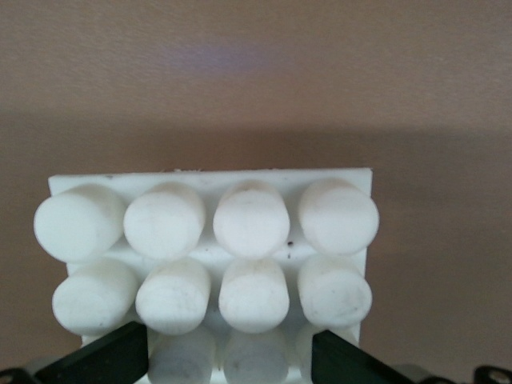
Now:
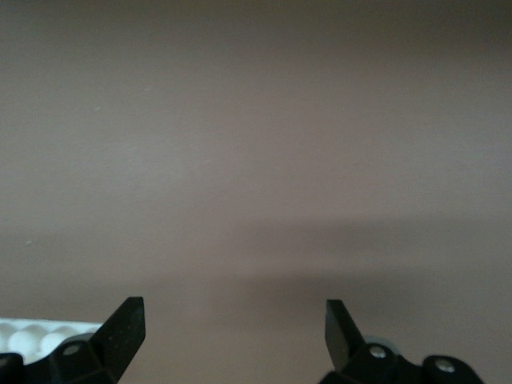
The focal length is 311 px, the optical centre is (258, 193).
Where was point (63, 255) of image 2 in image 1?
out of view
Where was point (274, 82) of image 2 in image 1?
out of view
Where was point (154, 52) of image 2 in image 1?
out of view
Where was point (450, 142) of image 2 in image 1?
out of view
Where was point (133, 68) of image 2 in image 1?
out of view
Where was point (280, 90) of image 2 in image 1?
out of view
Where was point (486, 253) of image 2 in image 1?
[432, 105]
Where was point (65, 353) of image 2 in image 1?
on the gripper
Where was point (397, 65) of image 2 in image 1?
out of view
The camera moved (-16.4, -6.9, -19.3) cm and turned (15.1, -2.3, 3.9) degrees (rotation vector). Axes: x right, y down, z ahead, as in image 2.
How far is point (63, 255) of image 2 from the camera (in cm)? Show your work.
In image 1: out of view, so can't triangulate
Estimated depth ≈ 32.6 cm
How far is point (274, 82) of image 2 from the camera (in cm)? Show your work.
In image 1: out of view, so can't triangulate
Estimated depth ≈ 32.3 cm
